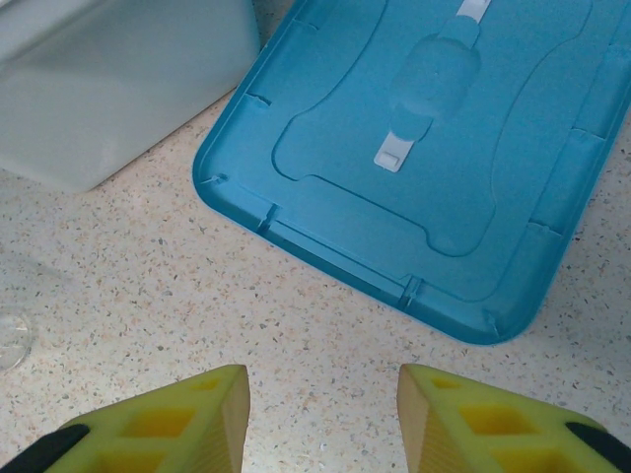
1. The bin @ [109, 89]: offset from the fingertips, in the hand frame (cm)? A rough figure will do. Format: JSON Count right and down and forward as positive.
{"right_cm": -11, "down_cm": -5, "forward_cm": 15}
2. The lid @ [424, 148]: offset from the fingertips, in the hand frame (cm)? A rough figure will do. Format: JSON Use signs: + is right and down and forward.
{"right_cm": 7, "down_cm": -1, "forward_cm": 20}
